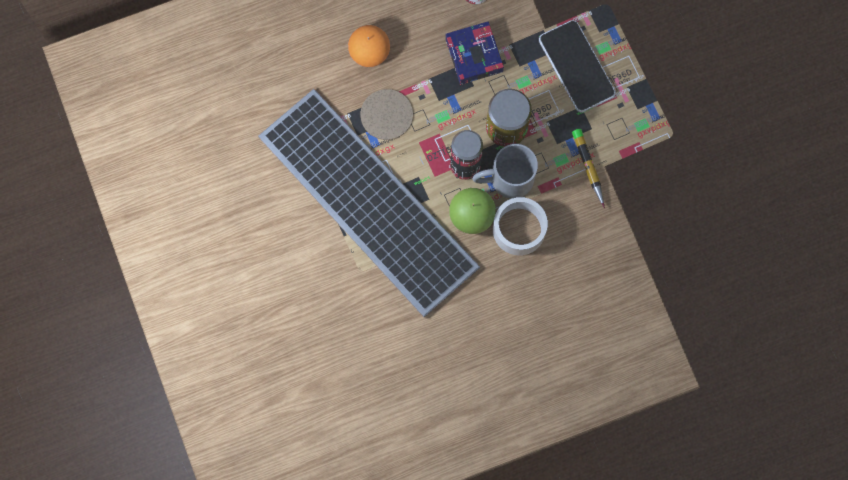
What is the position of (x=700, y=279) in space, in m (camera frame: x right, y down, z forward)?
(0.612, 0.087, 3.646)

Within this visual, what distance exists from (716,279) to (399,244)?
3.480ft

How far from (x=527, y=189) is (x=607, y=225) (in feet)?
0.508

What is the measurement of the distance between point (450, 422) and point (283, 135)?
57.9 cm

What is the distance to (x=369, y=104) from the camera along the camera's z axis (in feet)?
9.548

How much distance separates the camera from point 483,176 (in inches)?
110.72

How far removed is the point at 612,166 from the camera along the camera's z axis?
3.704 metres

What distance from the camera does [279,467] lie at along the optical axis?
9.092ft

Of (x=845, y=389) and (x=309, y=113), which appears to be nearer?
(x=309, y=113)

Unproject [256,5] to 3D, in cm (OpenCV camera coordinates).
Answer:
(-30.0, -42.1, 295.6)

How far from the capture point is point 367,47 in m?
2.869

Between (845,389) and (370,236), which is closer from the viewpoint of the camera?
(370,236)

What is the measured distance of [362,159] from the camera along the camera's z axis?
287.5cm

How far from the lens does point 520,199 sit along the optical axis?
9.274 ft

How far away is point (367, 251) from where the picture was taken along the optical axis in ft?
9.320

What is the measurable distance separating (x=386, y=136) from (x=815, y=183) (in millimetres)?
1238

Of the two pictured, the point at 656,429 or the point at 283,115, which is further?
the point at 656,429
